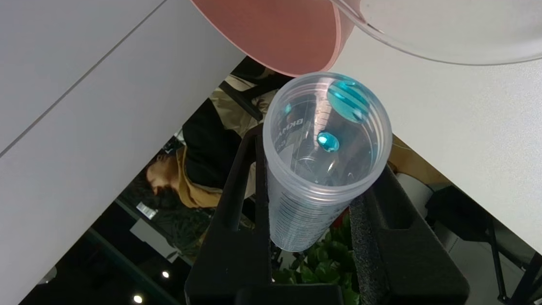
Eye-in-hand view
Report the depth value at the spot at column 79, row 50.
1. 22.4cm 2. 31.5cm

2

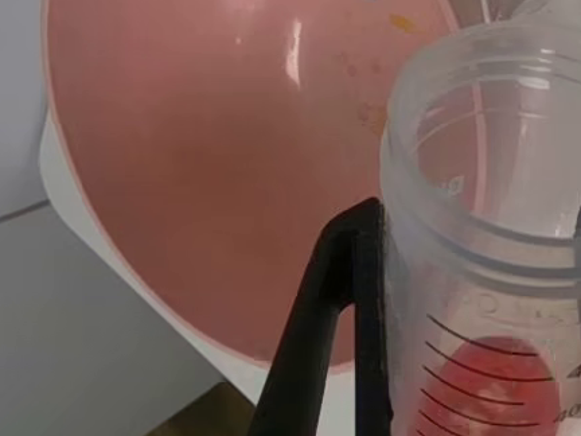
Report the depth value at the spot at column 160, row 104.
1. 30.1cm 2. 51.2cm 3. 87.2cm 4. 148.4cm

1

